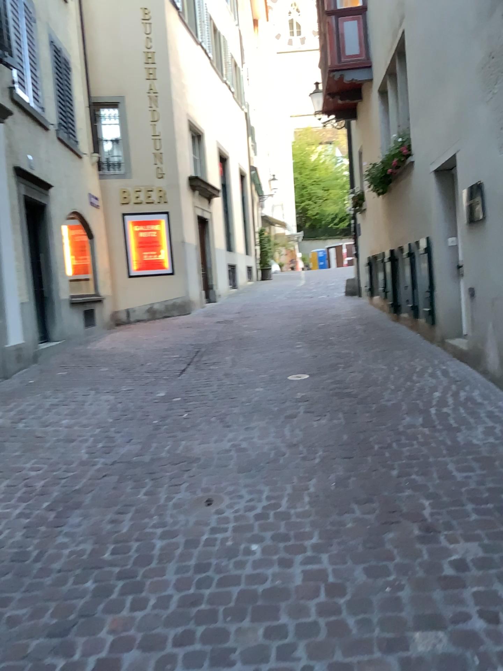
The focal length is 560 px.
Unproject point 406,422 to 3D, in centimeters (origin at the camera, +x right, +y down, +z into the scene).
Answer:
(108, 65, 386)

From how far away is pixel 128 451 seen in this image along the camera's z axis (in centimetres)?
381

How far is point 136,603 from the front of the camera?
213 centimetres

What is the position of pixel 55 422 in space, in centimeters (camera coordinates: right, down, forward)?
(-158, 76, 448)

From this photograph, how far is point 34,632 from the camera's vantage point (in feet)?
6.69

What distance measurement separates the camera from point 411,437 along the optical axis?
140 inches

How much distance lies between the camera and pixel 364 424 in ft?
12.8

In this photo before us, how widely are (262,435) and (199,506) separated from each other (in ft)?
3.62

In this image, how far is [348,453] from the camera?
3.42 meters

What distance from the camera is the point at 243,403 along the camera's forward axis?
4746 millimetres

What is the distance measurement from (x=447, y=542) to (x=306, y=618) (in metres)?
0.75

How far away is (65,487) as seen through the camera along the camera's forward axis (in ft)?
10.8

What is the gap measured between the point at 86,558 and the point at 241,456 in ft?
4.21

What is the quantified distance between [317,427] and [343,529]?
1478 mm

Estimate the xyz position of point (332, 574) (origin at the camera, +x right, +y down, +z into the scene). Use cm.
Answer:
(32, 96, 217)

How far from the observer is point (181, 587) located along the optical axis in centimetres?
219

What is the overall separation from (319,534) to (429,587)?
563 mm
